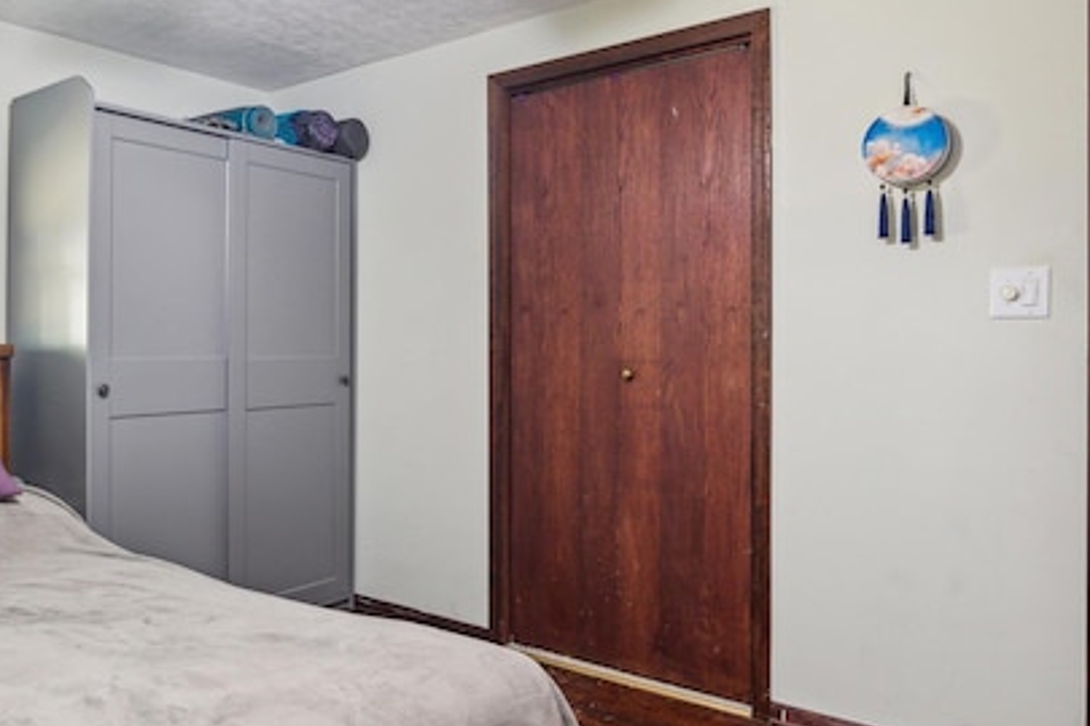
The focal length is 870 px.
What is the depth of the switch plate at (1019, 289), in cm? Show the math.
Endpoints: (988, 292), (1049, 292)
Physical size ≈ 16.2 cm
Apparent size = 1049 − 988 = 61 px
Depth = focal length × physical size / apparent size = 870 × 16.2 / 61 = 231.0 cm
